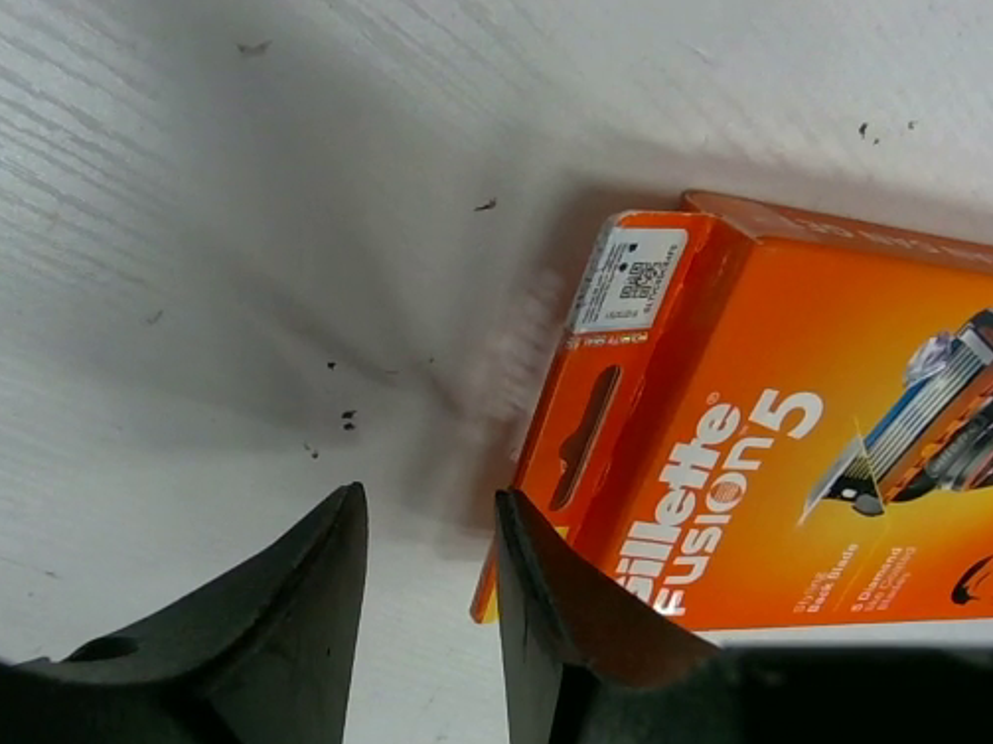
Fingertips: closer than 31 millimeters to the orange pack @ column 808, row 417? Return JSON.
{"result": false}
